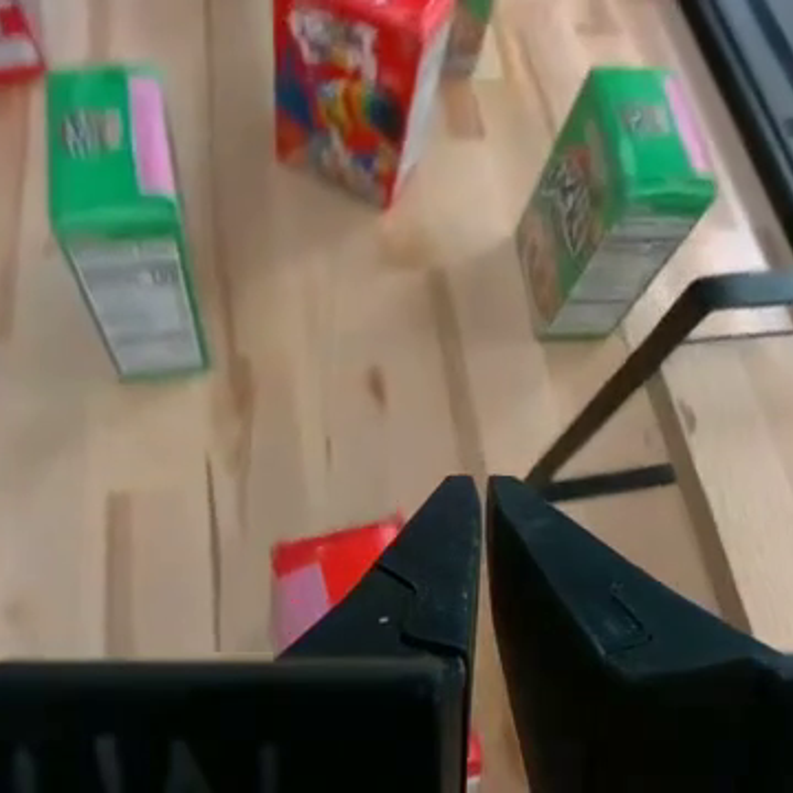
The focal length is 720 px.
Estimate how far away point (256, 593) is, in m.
0.309
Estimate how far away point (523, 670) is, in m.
0.082
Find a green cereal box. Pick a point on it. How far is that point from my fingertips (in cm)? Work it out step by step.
Where the fingertips would meet: pixel (497, 515), depth ~ 10.9 cm
Green cereal box: pixel (624, 190), depth ~ 29.1 cm
Forward = object depth - fingertip depth = 29.1 - 10.9 = 18.2 cm
Right of the fingertips ~ 6.9 cm
Down from the fingertips ~ -10.0 cm
Total distance = sqrt(forward**2 + right**2 + down**2) = sqrt(18.2**2 + 6.9**2 + (-10.0)**2) = 21.9 cm
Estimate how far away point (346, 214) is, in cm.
40.5
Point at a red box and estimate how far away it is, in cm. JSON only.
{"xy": [360, 47], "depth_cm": 32.4}
